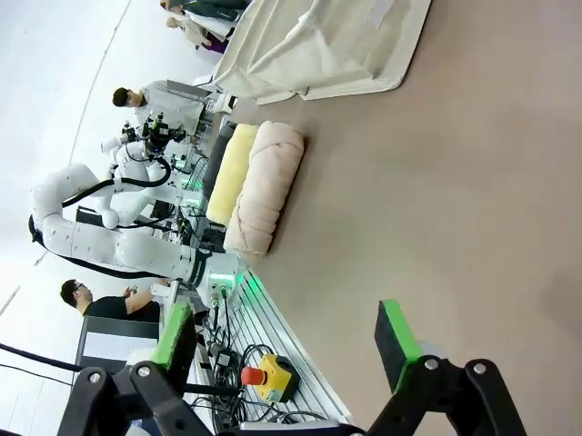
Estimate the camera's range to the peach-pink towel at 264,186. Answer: 49 centimeters.
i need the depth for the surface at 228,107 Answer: 216 centimeters.
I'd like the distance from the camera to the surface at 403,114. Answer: 32 centimeters.
